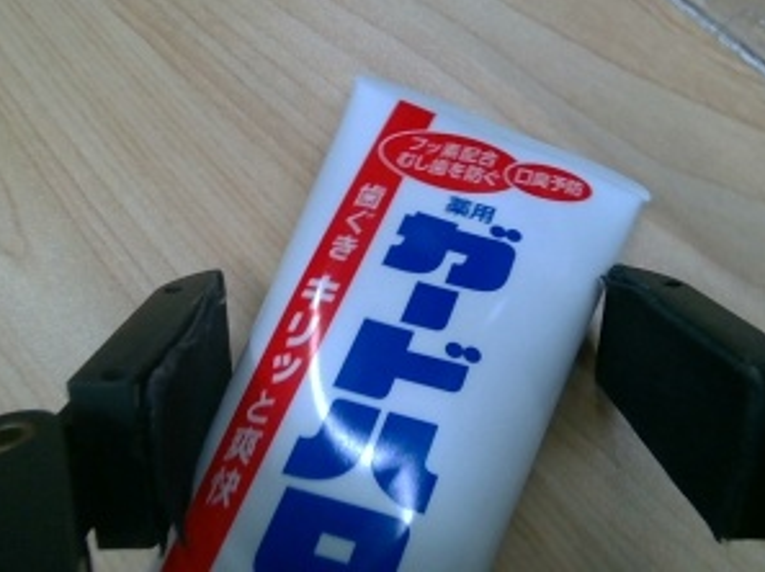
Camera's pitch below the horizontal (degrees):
78
